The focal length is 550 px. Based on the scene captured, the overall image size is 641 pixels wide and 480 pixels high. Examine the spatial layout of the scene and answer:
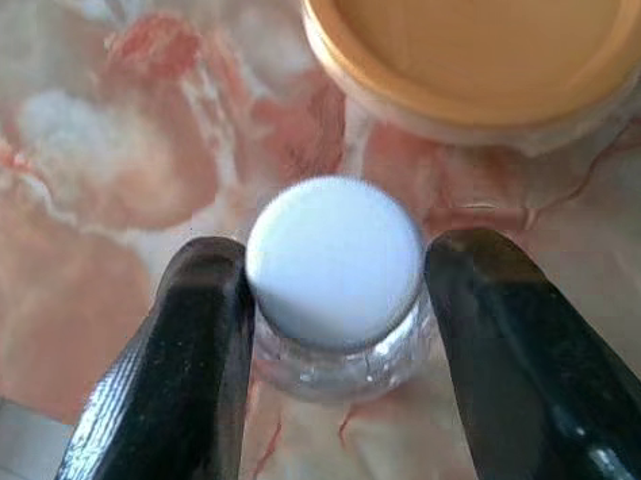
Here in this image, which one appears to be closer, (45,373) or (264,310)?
(264,310)

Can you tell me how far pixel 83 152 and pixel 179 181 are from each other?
4.5 cm

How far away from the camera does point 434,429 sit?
208mm

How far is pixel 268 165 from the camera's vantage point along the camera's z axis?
0.230m

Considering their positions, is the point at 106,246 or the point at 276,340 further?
the point at 106,246

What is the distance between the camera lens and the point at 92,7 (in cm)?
24.6

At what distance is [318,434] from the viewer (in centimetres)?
20.8

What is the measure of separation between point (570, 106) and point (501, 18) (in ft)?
0.134

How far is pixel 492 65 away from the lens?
185 mm

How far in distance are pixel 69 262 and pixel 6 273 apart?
26mm

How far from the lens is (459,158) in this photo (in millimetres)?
231

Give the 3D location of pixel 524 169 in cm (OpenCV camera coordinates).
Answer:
(8.4, -2.9, 22.9)

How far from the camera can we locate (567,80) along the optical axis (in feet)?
0.595

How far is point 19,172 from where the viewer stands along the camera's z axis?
0.230 meters

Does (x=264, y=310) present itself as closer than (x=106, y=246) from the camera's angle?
Yes

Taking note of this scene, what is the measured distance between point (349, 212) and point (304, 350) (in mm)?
25

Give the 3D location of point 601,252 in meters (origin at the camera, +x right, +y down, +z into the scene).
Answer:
(0.111, 0.005, 0.222)

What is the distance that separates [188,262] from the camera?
0.090 meters

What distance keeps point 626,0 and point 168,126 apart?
0.586 ft

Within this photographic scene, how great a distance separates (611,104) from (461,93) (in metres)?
0.051

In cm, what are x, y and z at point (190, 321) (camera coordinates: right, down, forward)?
(-1.7, 1.0, 7.0)
